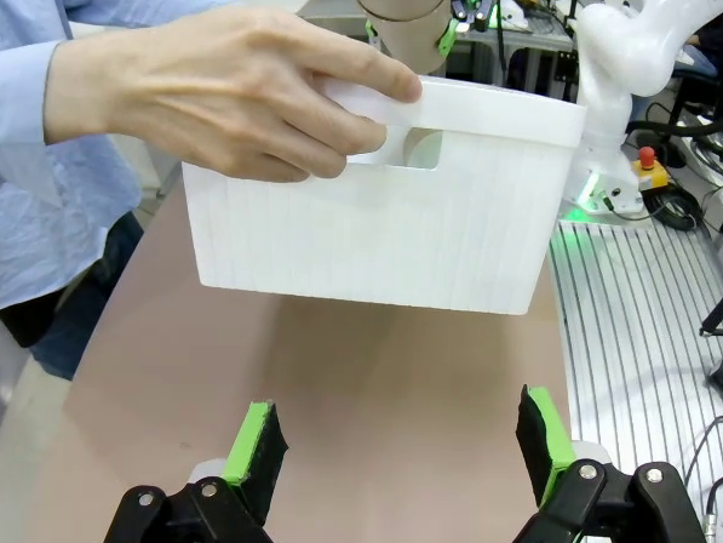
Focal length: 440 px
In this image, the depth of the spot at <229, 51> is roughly 6.4 inches.
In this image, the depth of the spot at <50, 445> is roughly 16.2 inches.
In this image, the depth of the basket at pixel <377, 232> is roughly 11.0 inches.
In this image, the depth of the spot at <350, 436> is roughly 16.9 inches.
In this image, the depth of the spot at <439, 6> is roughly 13.3 inches.
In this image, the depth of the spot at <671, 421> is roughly 21.1 inches.
